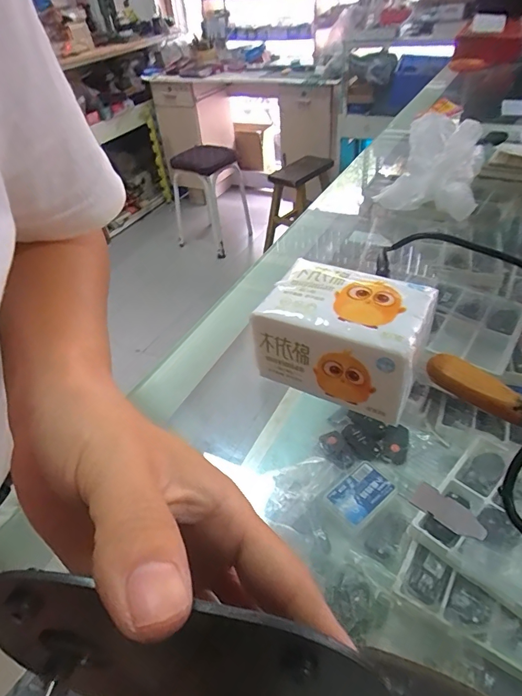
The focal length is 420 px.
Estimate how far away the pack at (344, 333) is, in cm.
32.0
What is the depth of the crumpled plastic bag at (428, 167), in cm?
56.2
